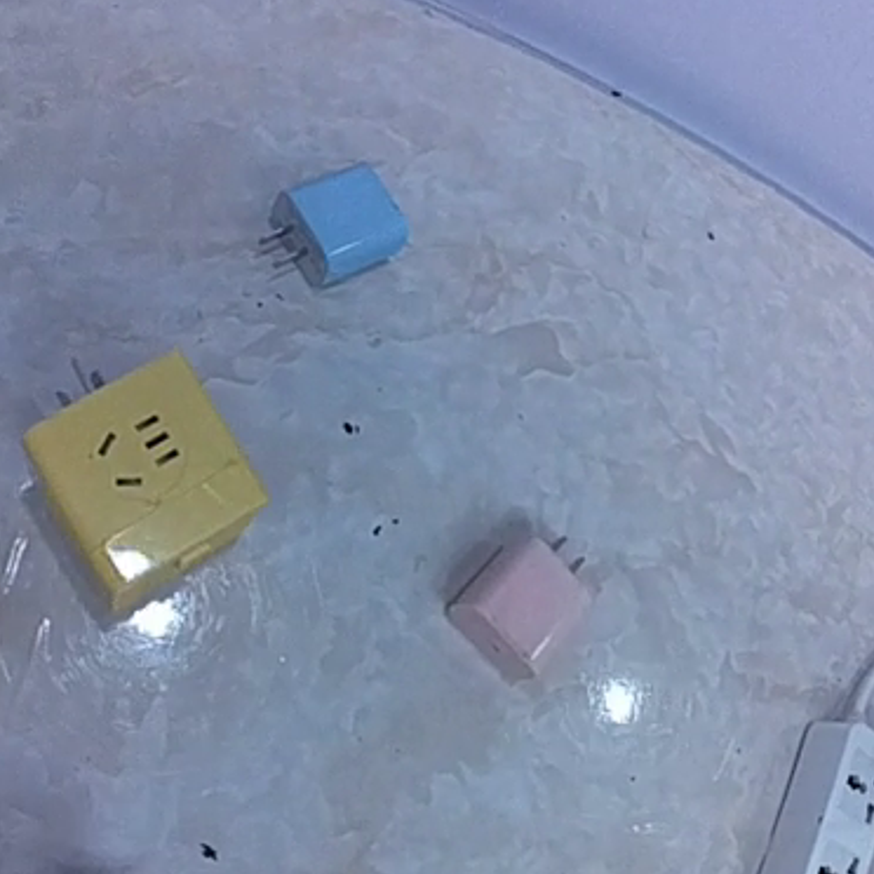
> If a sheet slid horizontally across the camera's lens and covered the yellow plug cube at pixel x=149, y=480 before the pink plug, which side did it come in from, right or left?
left
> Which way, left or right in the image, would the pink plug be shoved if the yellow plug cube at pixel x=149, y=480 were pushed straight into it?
right
